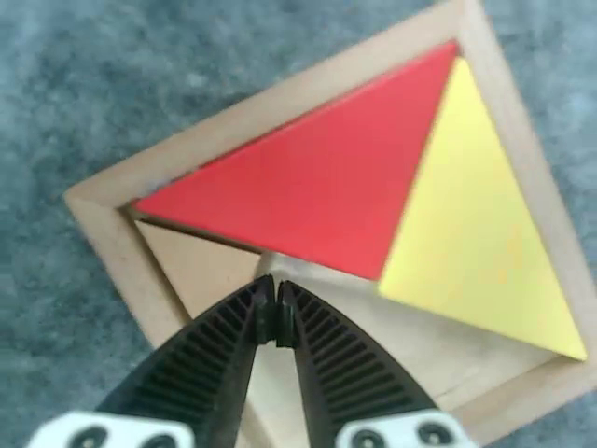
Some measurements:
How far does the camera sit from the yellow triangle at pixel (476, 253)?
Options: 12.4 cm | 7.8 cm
12.4 cm

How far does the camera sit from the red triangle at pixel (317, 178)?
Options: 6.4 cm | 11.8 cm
11.8 cm

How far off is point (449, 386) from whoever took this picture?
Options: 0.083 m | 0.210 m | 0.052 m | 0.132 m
0.132 m

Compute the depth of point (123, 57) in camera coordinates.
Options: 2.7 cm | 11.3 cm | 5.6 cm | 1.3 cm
11.3 cm

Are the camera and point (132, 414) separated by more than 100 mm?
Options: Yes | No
No

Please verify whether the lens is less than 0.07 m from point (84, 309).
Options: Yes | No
No

